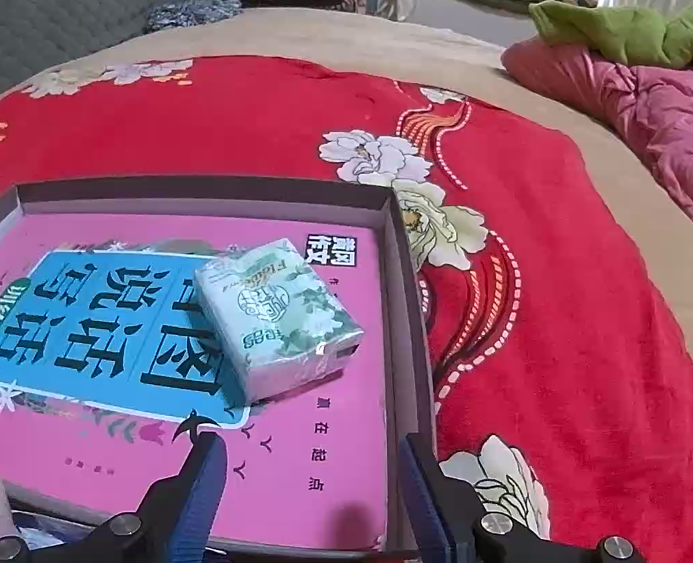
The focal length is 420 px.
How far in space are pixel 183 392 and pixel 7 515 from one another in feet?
0.321

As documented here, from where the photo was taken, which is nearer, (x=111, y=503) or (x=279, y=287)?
(x=111, y=503)

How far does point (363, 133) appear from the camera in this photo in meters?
0.413

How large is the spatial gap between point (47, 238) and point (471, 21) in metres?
2.816

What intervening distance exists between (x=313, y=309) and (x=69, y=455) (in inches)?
4.93

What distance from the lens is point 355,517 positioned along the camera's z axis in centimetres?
13.6

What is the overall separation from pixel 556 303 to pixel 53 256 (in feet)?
1.113

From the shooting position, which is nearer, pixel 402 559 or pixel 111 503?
pixel 402 559

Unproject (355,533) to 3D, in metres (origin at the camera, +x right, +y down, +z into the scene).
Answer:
(0.005, 0.089, 0.131)

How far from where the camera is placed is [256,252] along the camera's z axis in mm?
217

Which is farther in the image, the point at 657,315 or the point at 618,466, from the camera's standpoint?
the point at 657,315

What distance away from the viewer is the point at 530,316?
243 millimetres

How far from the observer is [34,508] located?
93 mm

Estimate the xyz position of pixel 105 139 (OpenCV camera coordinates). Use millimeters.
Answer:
(-242, -154, 367)

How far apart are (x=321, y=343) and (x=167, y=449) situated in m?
0.077

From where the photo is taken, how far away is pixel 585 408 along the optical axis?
198mm

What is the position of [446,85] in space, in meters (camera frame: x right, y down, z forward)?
(0.179, -0.348, 0.678)

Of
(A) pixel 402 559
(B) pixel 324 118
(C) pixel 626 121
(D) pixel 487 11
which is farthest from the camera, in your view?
(D) pixel 487 11

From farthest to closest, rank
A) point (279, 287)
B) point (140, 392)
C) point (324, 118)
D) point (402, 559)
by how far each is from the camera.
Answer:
1. point (324, 118)
2. point (279, 287)
3. point (140, 392)
4. point (402, 559)

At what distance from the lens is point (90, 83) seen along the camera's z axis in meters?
0.499

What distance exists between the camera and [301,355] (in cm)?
16.8

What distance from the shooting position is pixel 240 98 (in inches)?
17.78

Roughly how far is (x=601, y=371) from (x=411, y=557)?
17.8cm
